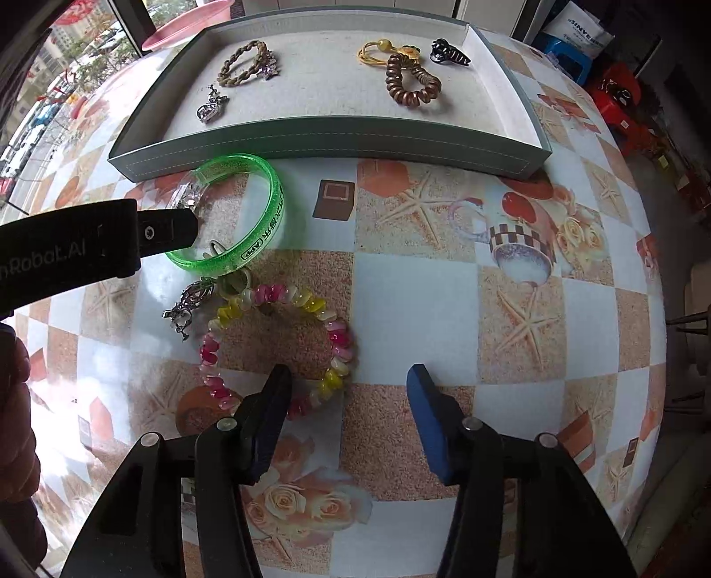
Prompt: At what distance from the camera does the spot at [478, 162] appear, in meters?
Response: About 0.134 m.

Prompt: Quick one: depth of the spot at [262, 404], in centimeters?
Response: About 8.7 cm.

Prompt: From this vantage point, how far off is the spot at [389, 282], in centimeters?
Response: About 13.2 cm.

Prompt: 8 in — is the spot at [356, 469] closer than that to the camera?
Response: Yes.

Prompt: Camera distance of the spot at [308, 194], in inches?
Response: About 5.6 in.

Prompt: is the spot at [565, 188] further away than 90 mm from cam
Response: Yes.

